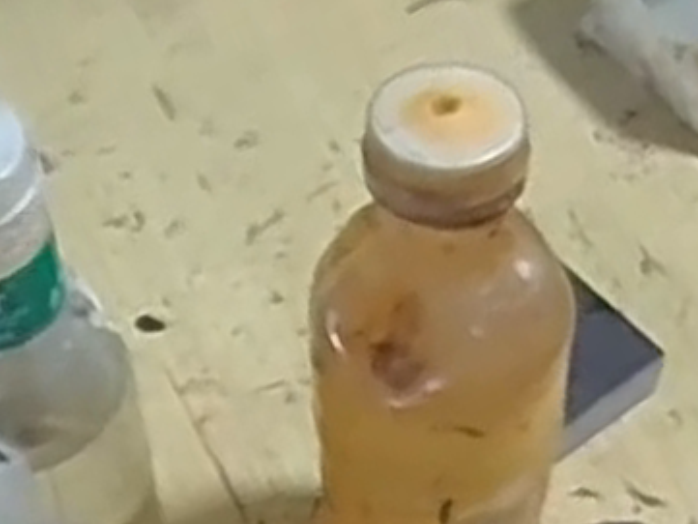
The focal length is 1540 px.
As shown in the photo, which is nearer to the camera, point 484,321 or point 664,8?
point 484,321

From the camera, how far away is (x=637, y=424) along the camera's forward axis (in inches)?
22.27

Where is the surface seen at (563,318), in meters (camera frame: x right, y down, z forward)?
(0.059, 0.015, 0.423)

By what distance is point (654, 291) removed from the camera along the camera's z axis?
60.9 cm

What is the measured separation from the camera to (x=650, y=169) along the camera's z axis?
2.136 feet

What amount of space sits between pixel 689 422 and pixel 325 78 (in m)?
0.22

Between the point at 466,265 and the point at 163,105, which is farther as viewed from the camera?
the point at 163,105

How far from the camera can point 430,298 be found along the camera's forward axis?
1.299ft

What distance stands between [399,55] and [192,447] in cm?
22.2

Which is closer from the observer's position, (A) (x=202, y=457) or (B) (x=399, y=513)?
(B) (x=399, y=513)

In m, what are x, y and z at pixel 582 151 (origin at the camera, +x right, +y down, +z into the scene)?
(0.099, -0.047, 0.656)

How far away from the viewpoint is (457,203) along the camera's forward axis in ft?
1.20

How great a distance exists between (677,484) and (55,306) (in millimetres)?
249

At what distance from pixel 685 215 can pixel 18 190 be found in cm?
34.2

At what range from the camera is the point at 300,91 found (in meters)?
0.67

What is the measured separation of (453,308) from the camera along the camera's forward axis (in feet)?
1.30

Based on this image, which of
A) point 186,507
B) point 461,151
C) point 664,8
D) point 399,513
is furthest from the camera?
point 664,8

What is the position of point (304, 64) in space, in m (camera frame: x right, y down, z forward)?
(-0.020, -0.087, 0.679)

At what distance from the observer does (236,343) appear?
0.58 m

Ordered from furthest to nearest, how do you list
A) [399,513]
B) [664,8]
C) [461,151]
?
[664,8]
[399,513]
[461,151]

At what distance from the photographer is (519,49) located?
0.69 metres

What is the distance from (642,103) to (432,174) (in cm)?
32.8

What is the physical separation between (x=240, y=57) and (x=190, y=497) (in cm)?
22.7
